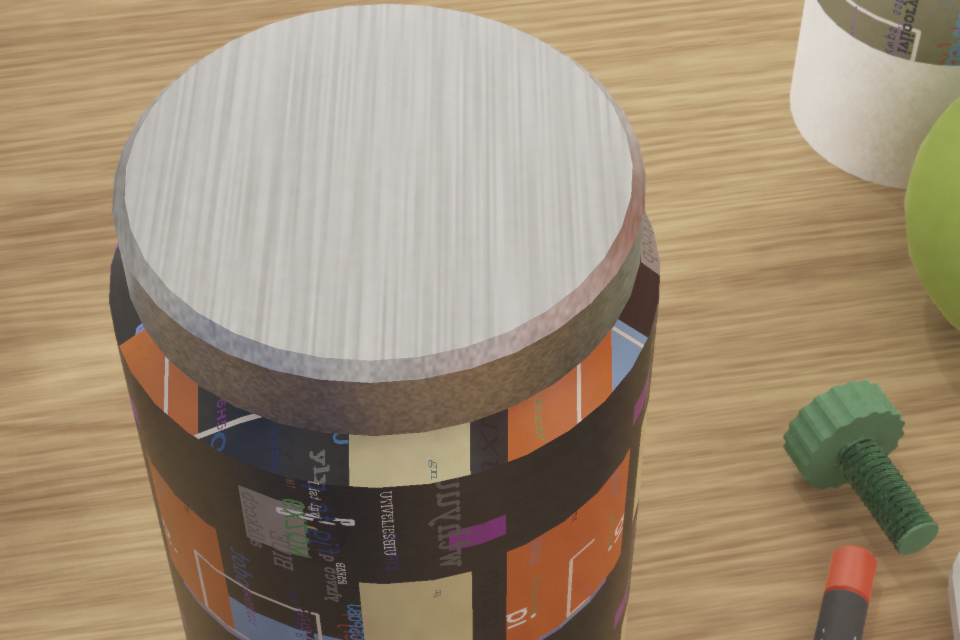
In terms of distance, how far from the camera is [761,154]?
46.2 centimetres

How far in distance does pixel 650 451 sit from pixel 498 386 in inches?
6.51

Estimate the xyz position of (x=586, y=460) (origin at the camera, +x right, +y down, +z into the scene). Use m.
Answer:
(0.015, 0.020, 0.262)

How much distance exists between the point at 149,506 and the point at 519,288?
0.17m

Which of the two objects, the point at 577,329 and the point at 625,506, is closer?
the point at 577,329

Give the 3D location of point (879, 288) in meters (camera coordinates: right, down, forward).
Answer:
(0.093, -0.007, 0.432)

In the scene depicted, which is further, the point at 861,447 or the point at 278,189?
the point at 861,447

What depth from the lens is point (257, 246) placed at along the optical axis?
0.810 ft

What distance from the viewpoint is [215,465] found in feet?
0.83

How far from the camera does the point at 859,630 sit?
0.36 m

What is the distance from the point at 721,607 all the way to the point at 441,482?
0.474 ft

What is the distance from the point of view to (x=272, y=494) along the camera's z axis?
0.824 ft

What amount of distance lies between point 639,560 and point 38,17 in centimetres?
23.1

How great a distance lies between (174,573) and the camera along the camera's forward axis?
0.30 meters

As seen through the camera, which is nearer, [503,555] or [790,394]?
[503,555]

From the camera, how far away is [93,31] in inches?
19.45

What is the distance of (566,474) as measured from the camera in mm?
259
